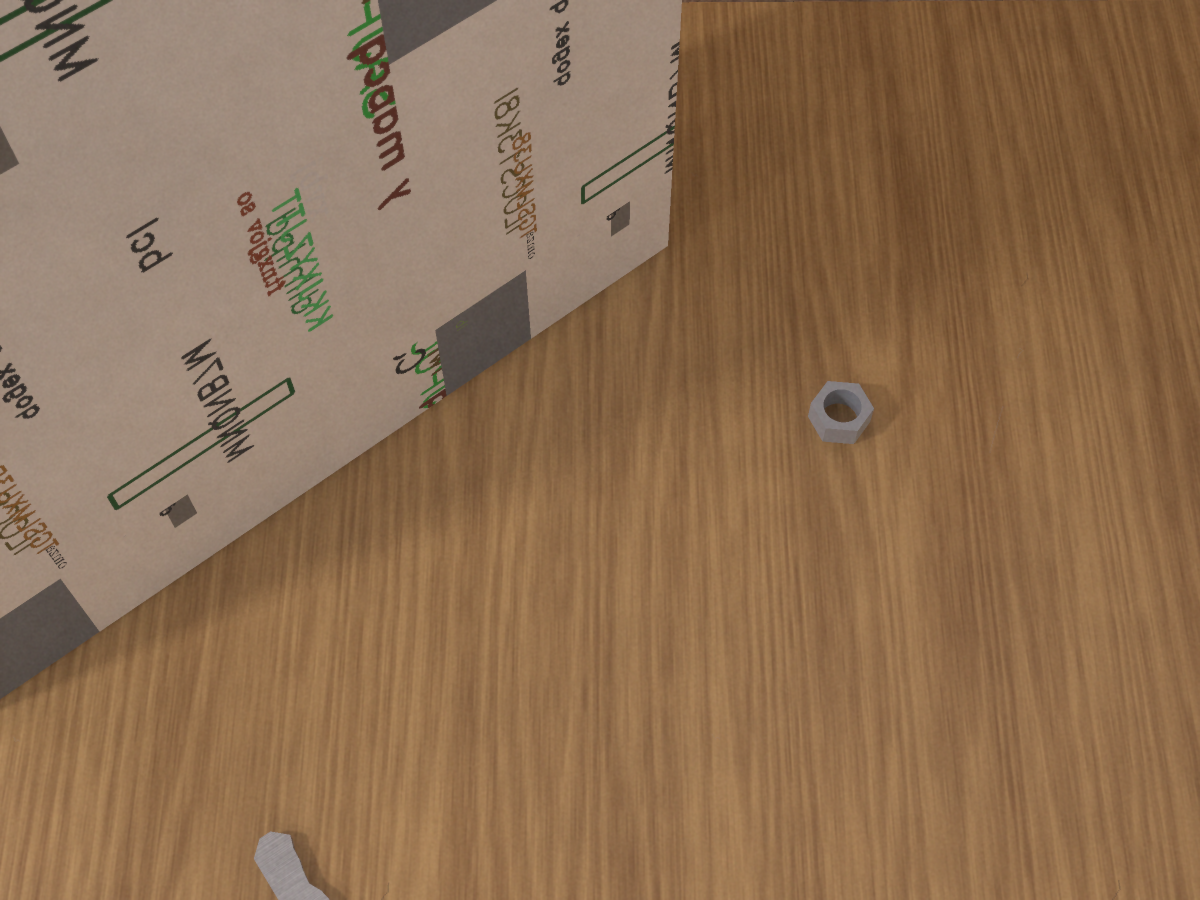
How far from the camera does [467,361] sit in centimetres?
38.6

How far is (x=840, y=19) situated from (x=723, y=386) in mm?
122

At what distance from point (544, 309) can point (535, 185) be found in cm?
4.9

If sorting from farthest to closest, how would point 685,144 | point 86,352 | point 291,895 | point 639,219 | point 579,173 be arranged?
point 685,144 → point 639,219 → point 579,173 → point 291,895 → point 86,352

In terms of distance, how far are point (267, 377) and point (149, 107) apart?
0.087 m

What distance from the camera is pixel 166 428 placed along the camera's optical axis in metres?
0.324

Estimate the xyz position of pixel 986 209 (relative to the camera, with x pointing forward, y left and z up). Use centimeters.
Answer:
(41.8, -9.9, 6.2)

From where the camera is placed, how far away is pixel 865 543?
1.227ft

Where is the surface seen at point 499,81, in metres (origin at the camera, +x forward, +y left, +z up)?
(0.314, 0.019, 0.071)

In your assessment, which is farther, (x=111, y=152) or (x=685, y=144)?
(x=685, y=144)

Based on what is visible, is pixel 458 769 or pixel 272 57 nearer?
pixel 272 57

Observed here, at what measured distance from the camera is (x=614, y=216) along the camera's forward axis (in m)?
0.382

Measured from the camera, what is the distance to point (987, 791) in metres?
0.347

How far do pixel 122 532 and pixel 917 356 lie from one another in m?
0.190

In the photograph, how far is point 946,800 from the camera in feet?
1.134

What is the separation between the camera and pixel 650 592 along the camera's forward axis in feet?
1.209

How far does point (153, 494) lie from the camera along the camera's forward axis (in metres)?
0.338
